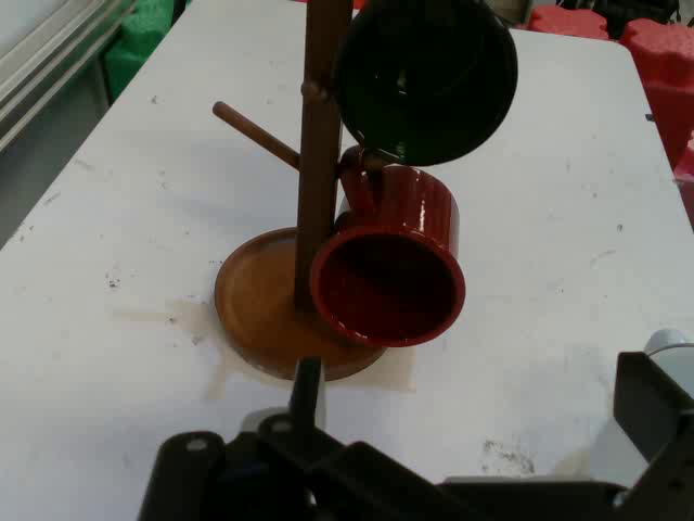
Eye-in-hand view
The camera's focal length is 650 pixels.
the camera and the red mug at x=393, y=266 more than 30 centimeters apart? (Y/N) Y
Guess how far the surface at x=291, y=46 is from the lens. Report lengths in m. approx. 0.836 meters
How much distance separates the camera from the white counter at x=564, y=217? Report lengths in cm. approx. 62.4 centimeters
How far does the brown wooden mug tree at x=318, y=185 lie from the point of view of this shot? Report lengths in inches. approx. 15.7 inches
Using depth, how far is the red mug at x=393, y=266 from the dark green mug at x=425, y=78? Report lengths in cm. approx. 15.5 centimeters
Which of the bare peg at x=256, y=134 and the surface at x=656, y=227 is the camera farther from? the surface at x=656, y=227
